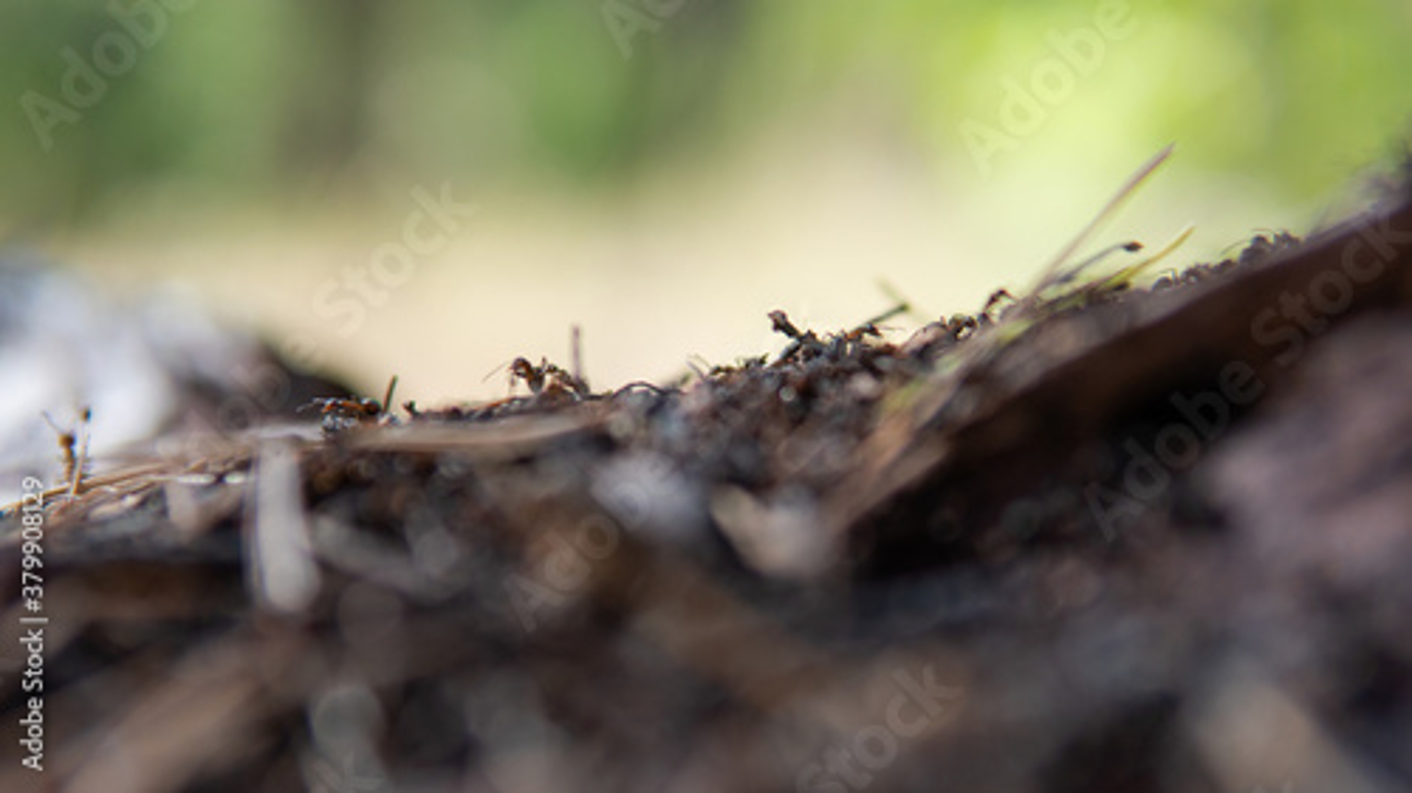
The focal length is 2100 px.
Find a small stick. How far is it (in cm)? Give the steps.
Location: (1099, 218)
Opposite edges: (1029, 292), (1170, 145)
Apparent size = √((1170 − 1029)² + (292 − 145)²) = 204 px
True size ≈ 1.8 cm
Depth = focal length × true size / apparent size = 2100 × 1.8 / 204 = 18.5 cm
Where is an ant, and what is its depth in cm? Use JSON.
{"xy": [351, 407], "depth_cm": 20.3}
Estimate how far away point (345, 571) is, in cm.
16.0
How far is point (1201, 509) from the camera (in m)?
0.153
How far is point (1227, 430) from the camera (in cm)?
15.8
